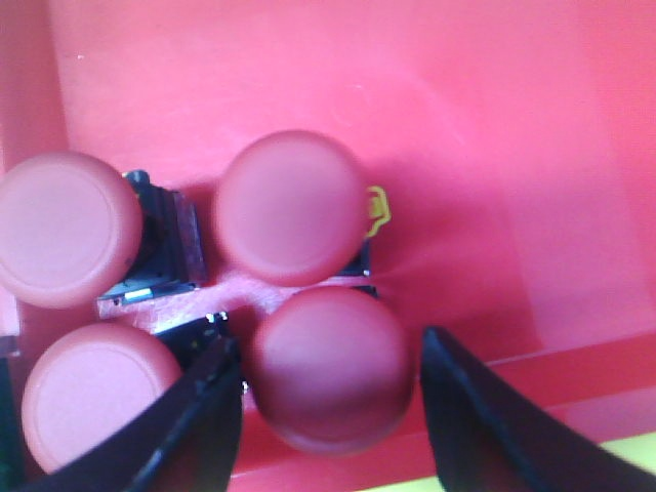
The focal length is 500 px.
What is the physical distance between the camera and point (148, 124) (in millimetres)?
204

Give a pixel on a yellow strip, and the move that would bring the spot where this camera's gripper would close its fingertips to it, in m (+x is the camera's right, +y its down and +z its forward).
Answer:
(642, 451), offset (0.113, 0.047, 0.069)

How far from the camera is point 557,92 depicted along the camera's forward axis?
0.20 meters

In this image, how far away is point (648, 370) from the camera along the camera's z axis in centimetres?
16.3

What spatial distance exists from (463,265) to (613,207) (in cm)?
6.1

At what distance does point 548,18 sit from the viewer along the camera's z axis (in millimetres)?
203

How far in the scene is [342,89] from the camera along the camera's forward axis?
0.666 feet

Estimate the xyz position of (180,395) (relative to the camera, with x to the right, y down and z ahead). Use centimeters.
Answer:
(-2.5, 2.7, 8.7)

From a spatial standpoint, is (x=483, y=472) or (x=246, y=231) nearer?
(x=483, y=472)

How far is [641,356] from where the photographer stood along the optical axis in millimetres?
172

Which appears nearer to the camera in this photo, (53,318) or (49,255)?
(49,255)

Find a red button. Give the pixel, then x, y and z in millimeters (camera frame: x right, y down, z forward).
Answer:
(334,369), at (2, 30, 113)

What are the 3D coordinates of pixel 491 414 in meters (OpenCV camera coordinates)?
(0.026, 0.028, 0.078)

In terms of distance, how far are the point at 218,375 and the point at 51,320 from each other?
4.18 inches

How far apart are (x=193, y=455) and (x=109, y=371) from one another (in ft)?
0.16

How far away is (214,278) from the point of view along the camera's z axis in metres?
0.20

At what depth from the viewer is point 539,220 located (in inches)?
7.65

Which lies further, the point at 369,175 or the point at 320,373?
the point at 369,175

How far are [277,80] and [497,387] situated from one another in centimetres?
15.5
